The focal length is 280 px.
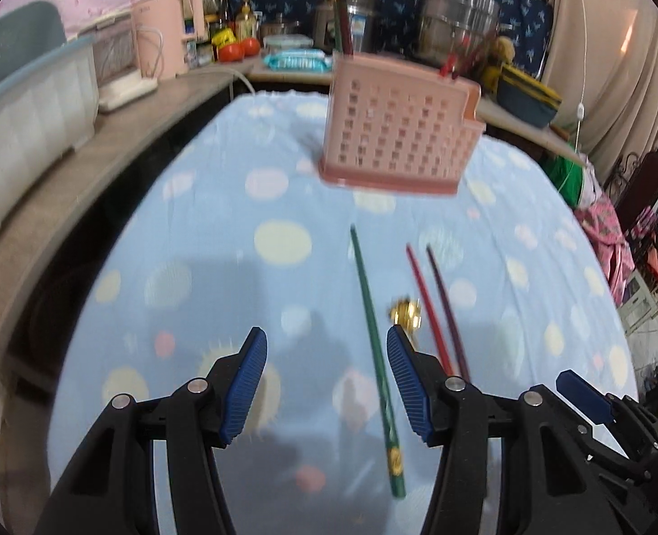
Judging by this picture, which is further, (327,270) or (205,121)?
(205,121)

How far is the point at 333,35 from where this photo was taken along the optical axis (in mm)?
671

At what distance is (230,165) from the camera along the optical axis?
0.314 metres

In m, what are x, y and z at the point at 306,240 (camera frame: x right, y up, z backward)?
(-0.021, 0.025, -0.257)

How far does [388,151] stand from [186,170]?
0.811 ft

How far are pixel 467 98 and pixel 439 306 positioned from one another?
21.7 cm

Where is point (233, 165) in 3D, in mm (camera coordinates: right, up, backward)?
(-118, 126, -314)

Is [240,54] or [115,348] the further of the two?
[240,54]

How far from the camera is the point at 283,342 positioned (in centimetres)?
19.8

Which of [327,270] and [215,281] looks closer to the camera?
[215,281]

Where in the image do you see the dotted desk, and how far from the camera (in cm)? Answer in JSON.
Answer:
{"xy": [217, 218], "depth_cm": 26.0}

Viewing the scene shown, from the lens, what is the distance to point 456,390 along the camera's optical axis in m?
0.073

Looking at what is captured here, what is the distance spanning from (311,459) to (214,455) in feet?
0.212

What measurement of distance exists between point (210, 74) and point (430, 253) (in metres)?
0.599

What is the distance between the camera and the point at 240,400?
8.0cm

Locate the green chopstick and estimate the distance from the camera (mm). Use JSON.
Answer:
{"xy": [372, 327], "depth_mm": 213}

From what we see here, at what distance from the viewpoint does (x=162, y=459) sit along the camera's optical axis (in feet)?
0.428

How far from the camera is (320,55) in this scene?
0.589 metres

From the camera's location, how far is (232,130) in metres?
0.369
